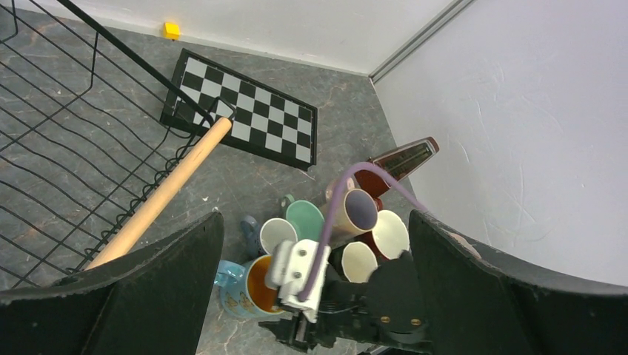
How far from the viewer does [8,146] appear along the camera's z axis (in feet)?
1.42

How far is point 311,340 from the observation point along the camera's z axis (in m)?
0.30

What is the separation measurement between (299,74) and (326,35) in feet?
0.40

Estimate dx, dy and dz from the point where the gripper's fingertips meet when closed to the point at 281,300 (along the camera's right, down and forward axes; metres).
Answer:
(-0.029, 0.081, 0.110)

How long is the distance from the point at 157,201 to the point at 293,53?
2.071 feet

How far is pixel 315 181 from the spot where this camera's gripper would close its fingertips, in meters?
0.58

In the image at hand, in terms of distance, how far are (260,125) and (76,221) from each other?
347 millimetres

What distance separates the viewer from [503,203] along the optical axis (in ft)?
2.57

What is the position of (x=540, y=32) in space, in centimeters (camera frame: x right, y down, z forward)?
(49.4, -32.7, 70.7)

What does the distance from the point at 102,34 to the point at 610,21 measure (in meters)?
0.88

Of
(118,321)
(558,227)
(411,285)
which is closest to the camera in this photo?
(118,321)

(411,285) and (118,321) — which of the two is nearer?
(118,321)

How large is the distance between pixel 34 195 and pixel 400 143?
33.70 inches

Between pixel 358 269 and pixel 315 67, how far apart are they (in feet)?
1.89

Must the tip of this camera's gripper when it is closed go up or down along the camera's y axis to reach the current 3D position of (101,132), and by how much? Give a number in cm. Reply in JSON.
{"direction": "up", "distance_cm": 9.3}

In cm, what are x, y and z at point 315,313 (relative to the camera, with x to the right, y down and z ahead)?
(-0.3, 12.2, 28.9)

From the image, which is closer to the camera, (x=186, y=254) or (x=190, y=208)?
(x=186, y=254)

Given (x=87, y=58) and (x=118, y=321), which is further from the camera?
(x=87, y=58)

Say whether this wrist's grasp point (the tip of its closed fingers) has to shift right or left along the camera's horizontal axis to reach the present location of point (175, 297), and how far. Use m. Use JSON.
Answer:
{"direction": "left", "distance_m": 0.042}

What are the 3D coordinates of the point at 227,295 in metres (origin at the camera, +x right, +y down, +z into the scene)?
(-0.138, 0.177, 0.482)

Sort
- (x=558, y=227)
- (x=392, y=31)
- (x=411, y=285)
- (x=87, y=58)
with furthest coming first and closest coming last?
(x=392, y=31) > (x=558, y=227) > (x=87, y=58) > (x=411, y=285)

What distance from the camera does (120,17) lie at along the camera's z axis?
60.2 centimetres

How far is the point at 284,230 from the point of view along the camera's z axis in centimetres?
54.6

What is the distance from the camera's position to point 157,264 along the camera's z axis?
0.287 ft

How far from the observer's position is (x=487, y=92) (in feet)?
2.63

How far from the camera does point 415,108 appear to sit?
37.96 inches

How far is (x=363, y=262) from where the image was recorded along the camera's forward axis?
0.58m
